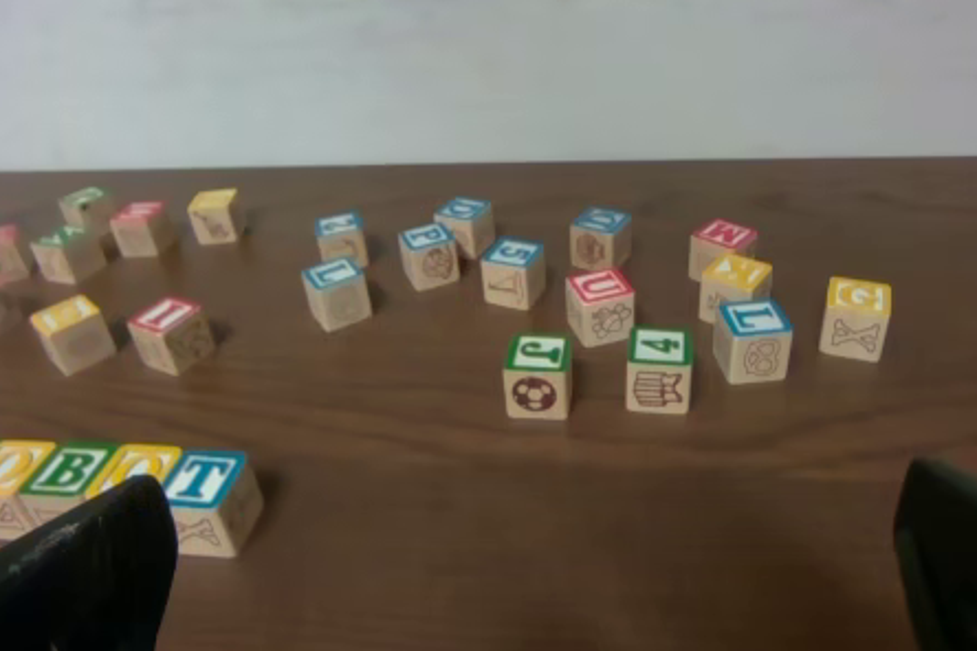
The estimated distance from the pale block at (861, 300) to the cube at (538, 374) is one hundred seventy-two millimetres.
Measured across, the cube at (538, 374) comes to thirty-one millimetres.
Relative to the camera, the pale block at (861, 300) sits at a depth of three hundred sixty-five millimetres.
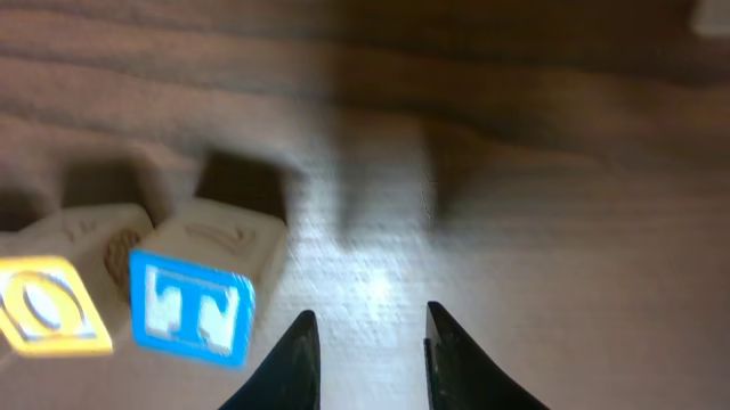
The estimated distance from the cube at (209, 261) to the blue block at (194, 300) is ten millimetres.
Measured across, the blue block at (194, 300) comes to thirty millimetres.
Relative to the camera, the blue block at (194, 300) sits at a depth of eighty-nine millimetres.
